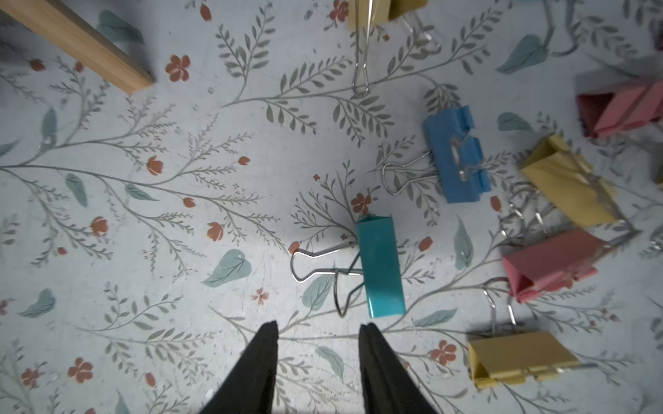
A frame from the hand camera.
### Compared with the teal clip located at (379, 265), is the spot at pixel (279, 190) closer to the camera? Answer in JSON.
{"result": false}

### Work out how far the blue clip located at (455, 158) is from the camera's viewpoint. In mm, please. Answer in JSON.
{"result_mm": 139}

### distance camera the spot at pixel (460, 323)
In mm, please. Answer in JSON.
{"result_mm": 152}

### What's the depth to the spot at pixel (581, 128)? In mm, please. Answer in JSON.
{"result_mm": 145}

### Depth of the spot at pixel (551, 314) from the viewer? In mm, please. Answer in JSON.
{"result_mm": 151}

### How far is the blue clip located at (455, 158) to the teal clip located at (379, 265)? In mm, please. Answer in JSON.
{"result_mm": 75}

### please estimate depth for the spot at pixel (115, 181)
In mm, please. Answer in JSON.
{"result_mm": 153}

